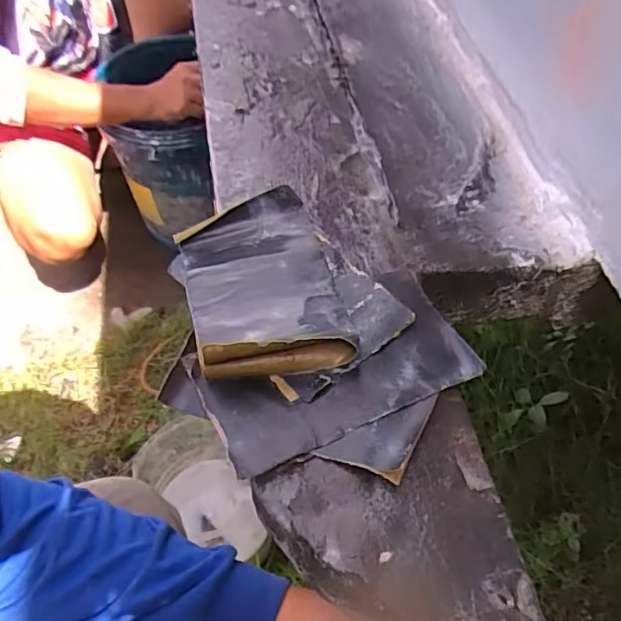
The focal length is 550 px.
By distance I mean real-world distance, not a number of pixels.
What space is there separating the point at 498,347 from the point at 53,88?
2.795ft

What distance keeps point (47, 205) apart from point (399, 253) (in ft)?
3.089

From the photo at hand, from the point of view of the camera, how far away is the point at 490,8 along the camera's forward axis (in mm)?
728

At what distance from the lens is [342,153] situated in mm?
341

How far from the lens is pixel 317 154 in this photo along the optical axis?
340 mm

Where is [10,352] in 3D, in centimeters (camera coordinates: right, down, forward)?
(-62.4, 9.6, 111.5)

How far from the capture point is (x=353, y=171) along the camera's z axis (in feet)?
1.087

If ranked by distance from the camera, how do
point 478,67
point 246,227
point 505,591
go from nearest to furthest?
point 505,591 → point 246,227 → point 478,67

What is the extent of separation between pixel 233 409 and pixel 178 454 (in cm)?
57.0

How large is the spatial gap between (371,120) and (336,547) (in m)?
0.265

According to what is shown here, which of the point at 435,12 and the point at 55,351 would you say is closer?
the point at 435,12

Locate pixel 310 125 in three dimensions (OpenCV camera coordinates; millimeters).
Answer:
(0, -110, 359)

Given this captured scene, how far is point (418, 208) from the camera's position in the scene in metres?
0.310

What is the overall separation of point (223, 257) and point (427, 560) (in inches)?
6.88

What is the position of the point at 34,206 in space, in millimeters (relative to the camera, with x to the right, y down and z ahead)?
(-516, -183, 1041)

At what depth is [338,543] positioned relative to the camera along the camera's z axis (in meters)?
0.193

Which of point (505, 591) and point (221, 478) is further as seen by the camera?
point (221, 478)

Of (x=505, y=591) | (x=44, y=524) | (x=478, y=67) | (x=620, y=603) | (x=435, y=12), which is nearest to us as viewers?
(x=505, y=591)

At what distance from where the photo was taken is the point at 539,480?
81.2cm

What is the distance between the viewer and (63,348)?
110.4cm

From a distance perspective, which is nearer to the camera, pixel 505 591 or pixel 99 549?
pixel 505 591

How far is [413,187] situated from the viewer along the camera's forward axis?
32.2 cm

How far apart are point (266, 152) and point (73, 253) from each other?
0.740 metres
